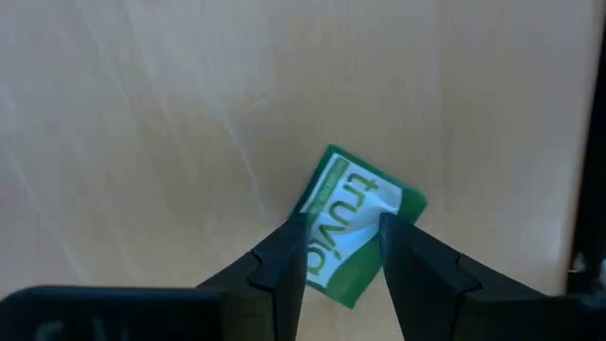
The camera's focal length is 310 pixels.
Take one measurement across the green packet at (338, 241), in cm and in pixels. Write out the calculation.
True size ≈ 5.2 cm
Edge pixels: (313, 286), (380, 170)
Size in the image = √((380 - 313)² + (286 - 170)²) = 134 px
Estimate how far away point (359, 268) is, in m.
0.119
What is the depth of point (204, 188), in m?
0.108
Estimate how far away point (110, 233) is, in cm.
11.3
